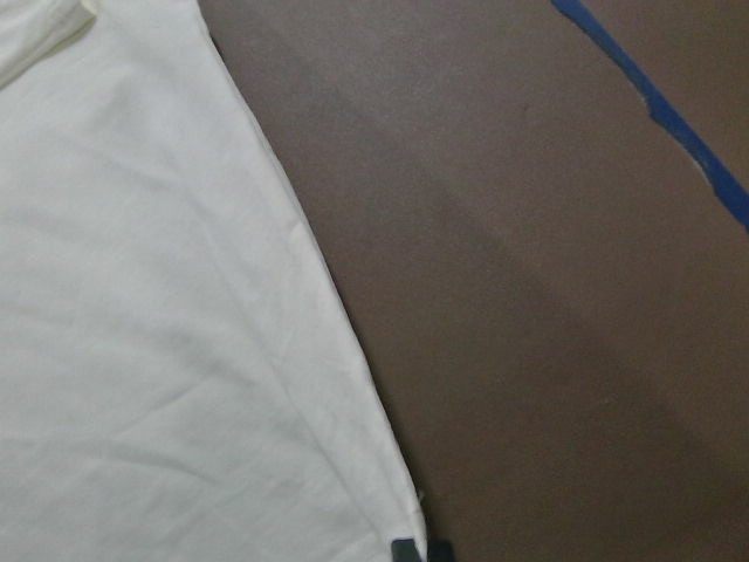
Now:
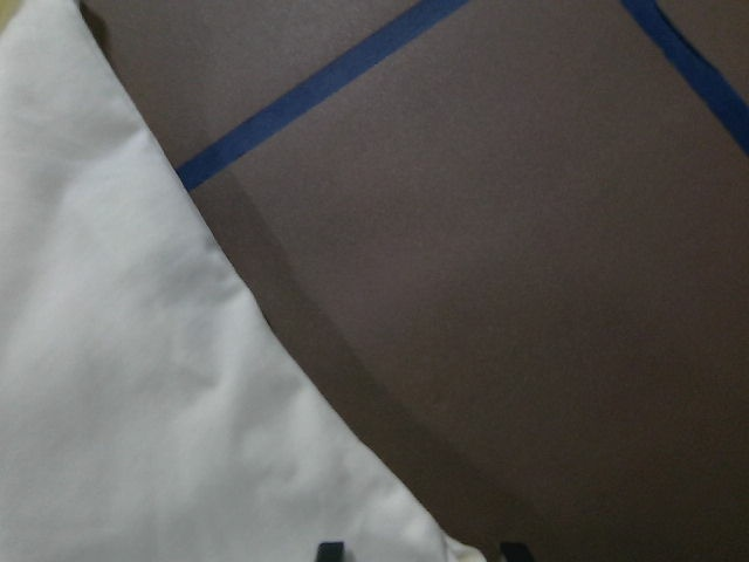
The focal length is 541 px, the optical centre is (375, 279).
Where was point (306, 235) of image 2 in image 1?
out of view
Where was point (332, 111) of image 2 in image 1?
out of view
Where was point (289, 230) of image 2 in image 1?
out of view
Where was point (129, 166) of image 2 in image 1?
out of view
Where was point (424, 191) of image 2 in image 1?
out of view
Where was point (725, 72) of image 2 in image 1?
out of view
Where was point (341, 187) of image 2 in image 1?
out of view
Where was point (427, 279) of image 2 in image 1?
out of view
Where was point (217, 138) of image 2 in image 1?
out of view
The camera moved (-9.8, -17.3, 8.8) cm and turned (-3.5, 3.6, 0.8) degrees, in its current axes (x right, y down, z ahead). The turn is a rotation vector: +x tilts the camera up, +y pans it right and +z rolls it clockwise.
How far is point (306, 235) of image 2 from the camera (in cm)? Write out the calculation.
Same point in image 1: out of view, so can't triangulate
Estimated depth ≈ 18.2 cm
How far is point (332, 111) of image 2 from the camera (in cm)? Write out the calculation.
Same point in image 1: out of view, so can't triangulate
Estimated depth ≈ 18.6 cm
